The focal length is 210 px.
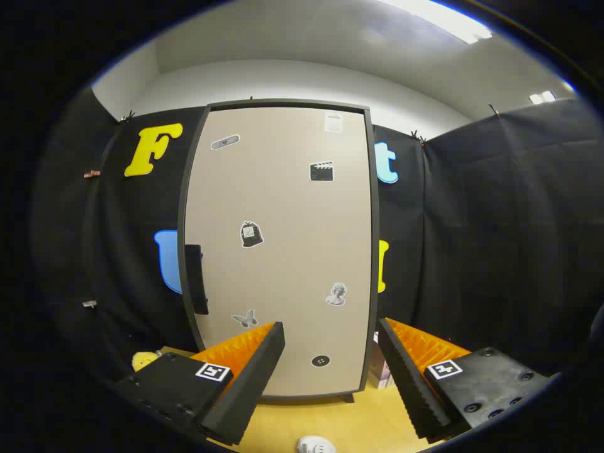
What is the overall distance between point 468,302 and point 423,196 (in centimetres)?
63.4

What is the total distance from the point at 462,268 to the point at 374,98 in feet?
4.80

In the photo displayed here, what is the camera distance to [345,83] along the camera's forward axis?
120.8 cm

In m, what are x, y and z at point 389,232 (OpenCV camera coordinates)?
(0.384, 0.028, 0.849)

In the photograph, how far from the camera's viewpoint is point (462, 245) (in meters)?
0.70

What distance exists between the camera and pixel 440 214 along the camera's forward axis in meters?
0.82

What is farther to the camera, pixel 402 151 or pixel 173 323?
pixel 402 151

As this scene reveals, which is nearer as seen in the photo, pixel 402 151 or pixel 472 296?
pixel 472 296

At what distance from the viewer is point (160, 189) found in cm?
65.0

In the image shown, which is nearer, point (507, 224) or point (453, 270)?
point (507, 224)

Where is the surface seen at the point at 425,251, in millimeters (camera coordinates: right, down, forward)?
(593, 139, 867)

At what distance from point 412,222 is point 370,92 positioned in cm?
124.8

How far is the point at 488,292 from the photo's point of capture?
54.1cm

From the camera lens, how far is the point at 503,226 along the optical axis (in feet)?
1.67

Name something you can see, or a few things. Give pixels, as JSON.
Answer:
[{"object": "pale box", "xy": [380, 371]}, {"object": "white shoe", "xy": [316, 445]}, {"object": "shoe cabinet", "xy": [279, 251]}, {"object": "dark handle", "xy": [195, 279]}]

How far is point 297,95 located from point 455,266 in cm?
148.0

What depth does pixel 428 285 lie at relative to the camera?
0.82 metres

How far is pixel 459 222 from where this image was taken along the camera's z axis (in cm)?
71.8
